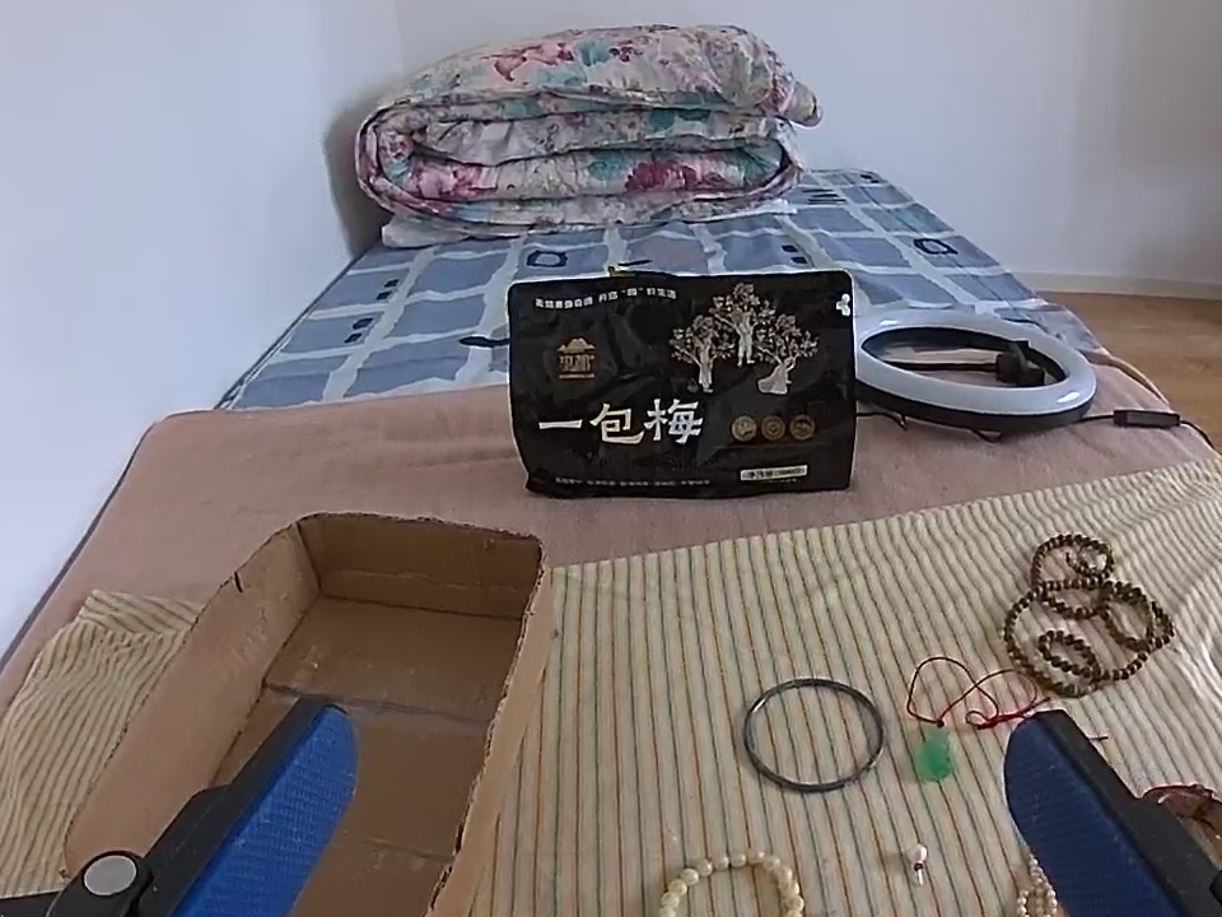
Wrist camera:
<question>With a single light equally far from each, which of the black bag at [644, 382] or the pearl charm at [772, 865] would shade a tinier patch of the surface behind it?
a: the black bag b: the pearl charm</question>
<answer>b</answer>
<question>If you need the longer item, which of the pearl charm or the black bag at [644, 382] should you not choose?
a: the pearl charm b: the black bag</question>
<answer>a</answer>
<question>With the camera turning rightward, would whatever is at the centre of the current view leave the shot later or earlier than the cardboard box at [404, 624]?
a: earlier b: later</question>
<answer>b</answer>
